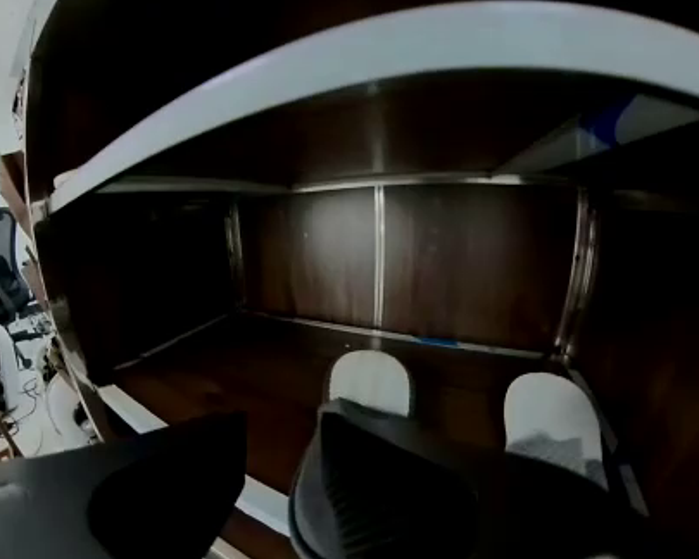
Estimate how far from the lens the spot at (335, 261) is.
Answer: The depth at the spot at (335, 261) is 530 mm.
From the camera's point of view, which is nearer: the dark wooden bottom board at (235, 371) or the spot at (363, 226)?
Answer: Looking at the dark wooden bottom board at (235, 371) and the spot at (363, 226), the camera sits closer to the dark wooden bottom board at (235, 371).
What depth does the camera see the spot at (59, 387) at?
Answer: The distance between the lens and the spot at (59, 387) is 382 mm.
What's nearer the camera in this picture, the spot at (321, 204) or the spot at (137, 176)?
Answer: For the spot at (321, 204) versus the spot at (137, 176), closer to the camera is the spot at (137, 176).
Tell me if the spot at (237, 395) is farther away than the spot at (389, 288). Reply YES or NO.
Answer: NO.
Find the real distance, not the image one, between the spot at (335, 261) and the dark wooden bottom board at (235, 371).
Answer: The distance separating the spot at (335, 261) and the dark wooden bottom board at (235, 371) is roughly 287 mm.
